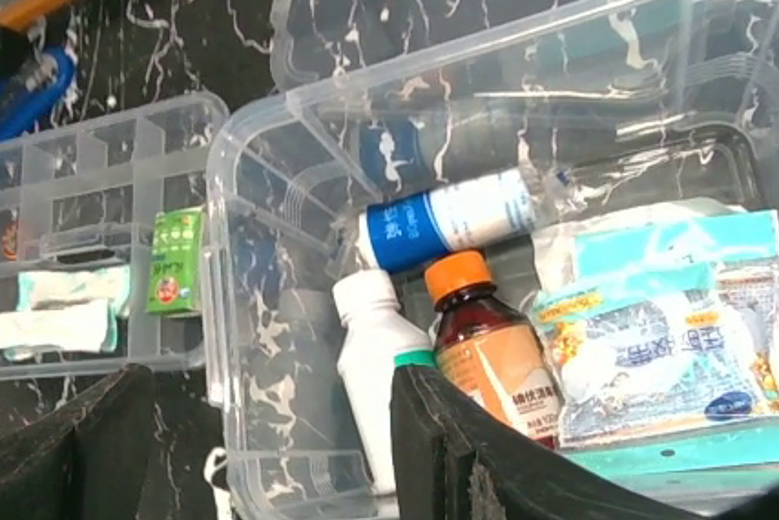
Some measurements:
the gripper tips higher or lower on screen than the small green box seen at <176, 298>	lower
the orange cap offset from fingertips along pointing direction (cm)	13.1
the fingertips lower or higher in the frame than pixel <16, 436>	higher
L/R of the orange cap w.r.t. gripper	right
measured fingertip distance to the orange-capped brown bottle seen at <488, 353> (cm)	17.4
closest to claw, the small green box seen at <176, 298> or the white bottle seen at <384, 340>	white bottle
